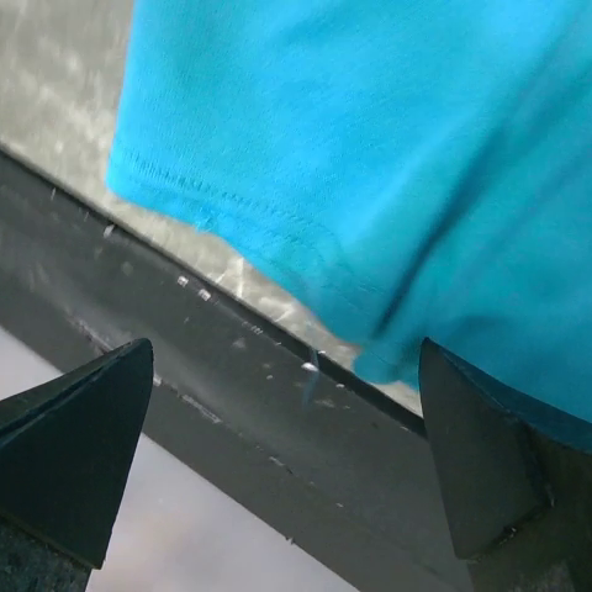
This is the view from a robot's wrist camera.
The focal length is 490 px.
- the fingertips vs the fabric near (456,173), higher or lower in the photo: Lower.
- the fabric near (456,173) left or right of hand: Right.
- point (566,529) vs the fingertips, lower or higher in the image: Lower.
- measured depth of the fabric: 4.6 inches.
